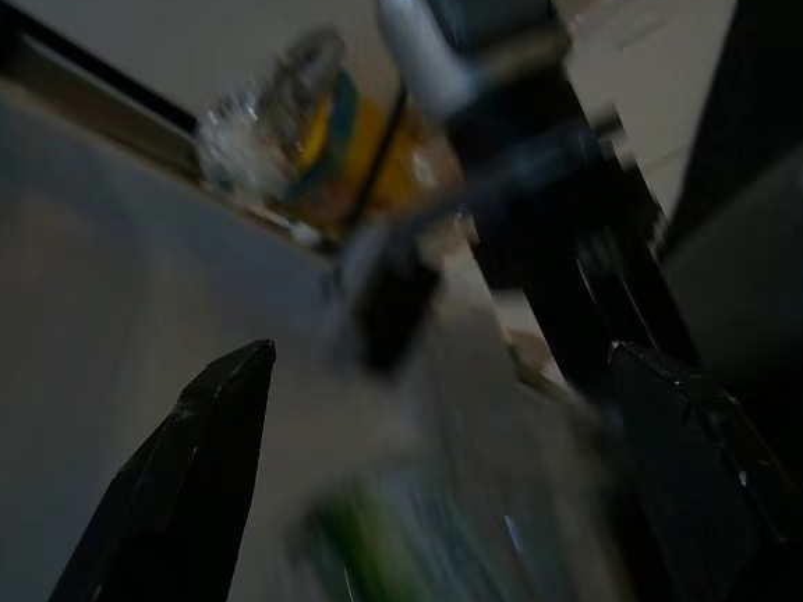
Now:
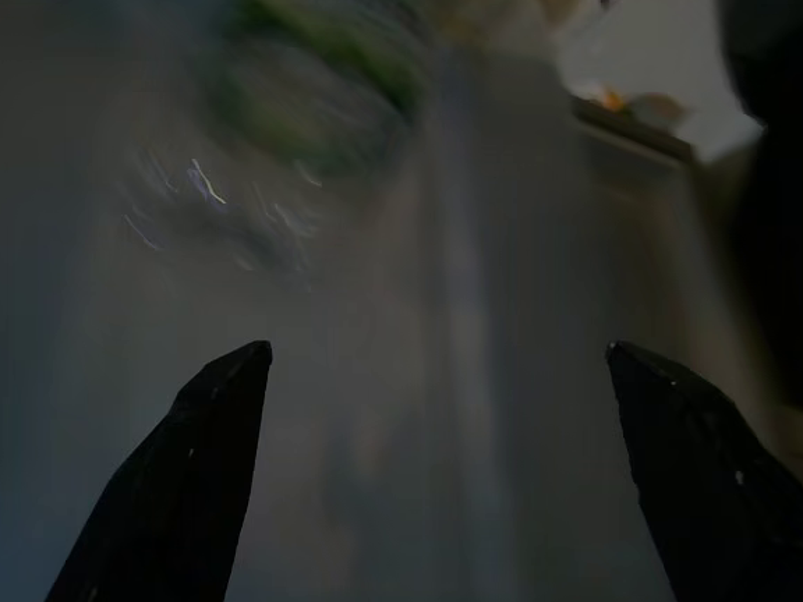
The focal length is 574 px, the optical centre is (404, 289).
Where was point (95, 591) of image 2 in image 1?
on the gripper
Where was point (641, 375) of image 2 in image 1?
on the gripper
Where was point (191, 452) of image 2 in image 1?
on the gripper
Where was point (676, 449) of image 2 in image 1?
on the gripper
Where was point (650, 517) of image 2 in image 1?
on the gripper
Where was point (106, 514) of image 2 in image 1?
on the gripper
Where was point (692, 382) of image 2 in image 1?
on the gripper
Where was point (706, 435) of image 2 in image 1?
on the gripper
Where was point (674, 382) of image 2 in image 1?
on the gripper
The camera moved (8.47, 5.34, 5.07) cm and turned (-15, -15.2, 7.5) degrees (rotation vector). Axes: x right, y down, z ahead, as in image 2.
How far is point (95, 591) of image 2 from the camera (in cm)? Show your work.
In image 1: it moves with the camera, so can't triangulate
Estimated depth ≈ 5.7 cm
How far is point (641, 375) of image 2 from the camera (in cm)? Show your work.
In image 1: it moves with the camera, so can't triangulate
Estimated depth ≈ 9.4 cm
